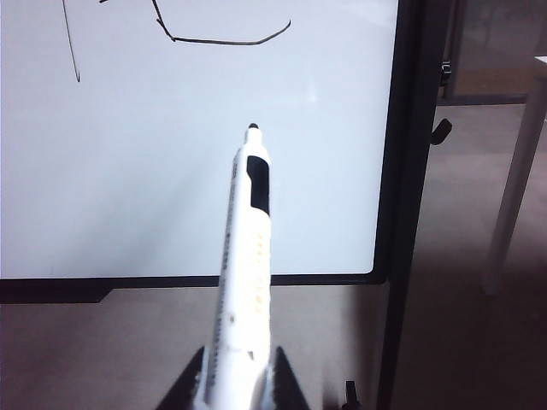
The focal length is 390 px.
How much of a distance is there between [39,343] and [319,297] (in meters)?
0.963

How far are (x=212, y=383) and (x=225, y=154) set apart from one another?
1.029 feet

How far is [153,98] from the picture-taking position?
0.355 metres

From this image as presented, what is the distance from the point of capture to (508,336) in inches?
47.57

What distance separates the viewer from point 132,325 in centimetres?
135.4

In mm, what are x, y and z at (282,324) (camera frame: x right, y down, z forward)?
(13, 407, 1317)

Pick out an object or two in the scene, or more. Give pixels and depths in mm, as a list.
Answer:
- marker pen (244,283): 106 mm

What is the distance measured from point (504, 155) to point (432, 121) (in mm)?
2341

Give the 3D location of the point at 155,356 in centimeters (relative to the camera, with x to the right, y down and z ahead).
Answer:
(-38.7, 48.2, 123.2)

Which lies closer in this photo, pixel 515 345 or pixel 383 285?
pixel 383 285

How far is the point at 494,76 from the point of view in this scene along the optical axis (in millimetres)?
3055

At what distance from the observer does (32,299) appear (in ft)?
1.488

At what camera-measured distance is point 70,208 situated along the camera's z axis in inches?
16.55

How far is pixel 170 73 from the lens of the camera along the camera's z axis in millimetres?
343

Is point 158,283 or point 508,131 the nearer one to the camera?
point 158,283

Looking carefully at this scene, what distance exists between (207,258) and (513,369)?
3.532ft

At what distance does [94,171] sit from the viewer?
396 mm

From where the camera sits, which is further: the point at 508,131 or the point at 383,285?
the point at 508,131
